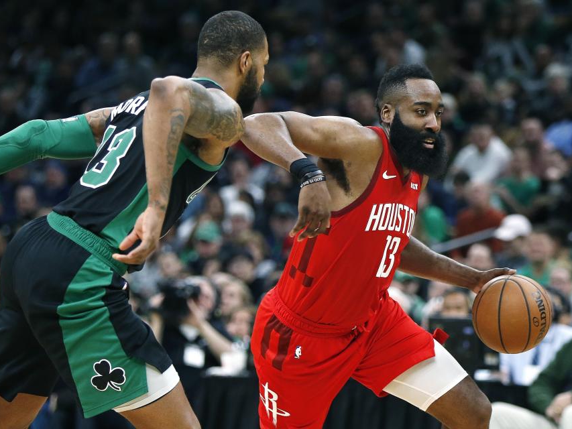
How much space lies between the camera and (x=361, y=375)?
4.62 m

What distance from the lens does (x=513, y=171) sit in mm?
10221

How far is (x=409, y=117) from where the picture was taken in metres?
4.36

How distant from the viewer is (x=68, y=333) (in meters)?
3.44

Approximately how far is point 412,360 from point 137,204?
1.78 meters

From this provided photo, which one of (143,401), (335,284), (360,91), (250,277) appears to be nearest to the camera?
(143,401)

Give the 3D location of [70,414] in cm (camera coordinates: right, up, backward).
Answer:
(-174, -161, -708)

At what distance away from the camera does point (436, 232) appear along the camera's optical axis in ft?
32.9

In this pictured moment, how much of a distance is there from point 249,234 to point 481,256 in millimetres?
3044

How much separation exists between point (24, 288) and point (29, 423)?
78 centimetres

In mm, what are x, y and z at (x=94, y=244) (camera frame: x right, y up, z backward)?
(-757, -118, -3487)

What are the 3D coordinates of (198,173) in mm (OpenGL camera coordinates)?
(-360, 169, -3611)

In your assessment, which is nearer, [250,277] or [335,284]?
[335,284]

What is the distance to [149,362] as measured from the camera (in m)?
3.51

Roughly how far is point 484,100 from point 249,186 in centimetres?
329

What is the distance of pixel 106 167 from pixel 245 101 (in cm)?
69

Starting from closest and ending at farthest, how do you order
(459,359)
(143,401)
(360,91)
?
(143,401) < (459,359) < (360,91)

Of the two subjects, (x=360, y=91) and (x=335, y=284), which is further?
(x=360, y=91)

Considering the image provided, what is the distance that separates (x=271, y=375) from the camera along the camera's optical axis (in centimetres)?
447

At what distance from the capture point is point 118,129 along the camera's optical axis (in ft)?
12.0

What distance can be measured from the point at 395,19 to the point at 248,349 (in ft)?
26.9

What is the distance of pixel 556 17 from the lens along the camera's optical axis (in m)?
13.2

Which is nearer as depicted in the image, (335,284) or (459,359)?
(335,284)
